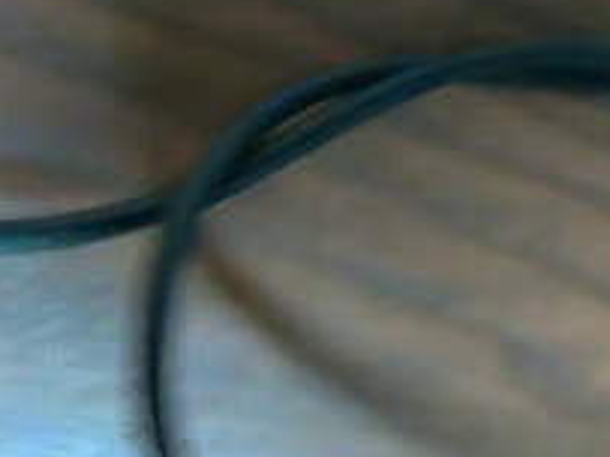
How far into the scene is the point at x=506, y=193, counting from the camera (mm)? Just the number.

159

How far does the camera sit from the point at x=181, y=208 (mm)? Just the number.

152

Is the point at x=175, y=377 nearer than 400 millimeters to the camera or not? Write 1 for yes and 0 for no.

1

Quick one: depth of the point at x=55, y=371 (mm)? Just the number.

153

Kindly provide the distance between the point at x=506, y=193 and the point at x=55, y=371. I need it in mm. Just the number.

73

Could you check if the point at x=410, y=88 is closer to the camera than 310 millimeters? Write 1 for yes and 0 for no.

1

